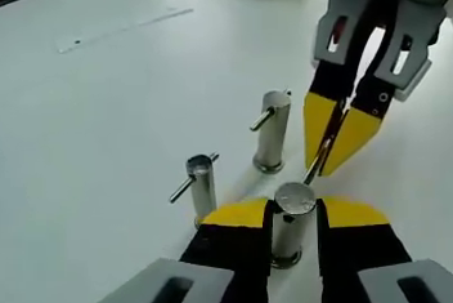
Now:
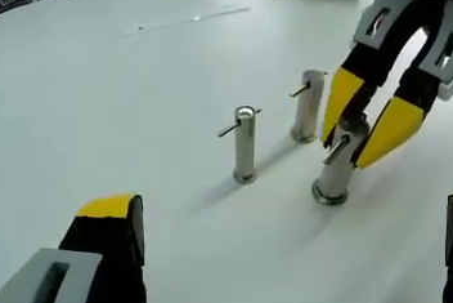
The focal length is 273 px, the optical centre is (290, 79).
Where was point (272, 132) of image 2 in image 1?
[232, 161]
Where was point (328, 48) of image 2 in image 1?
[283, 50]
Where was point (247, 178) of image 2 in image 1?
hidden
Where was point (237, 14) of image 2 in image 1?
[181, 17]
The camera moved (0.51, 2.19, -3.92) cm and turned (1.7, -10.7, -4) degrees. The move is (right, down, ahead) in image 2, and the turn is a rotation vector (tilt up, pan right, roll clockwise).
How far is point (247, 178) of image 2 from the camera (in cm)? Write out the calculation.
In image 1: hidden, so can't triangulate
Estimated depth ≈ 20.0 cm
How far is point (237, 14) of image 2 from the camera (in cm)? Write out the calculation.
In image 1: (181, 17)
Lens distortion: too large to triangulate
Estimated depth ≈ 56.4 cm
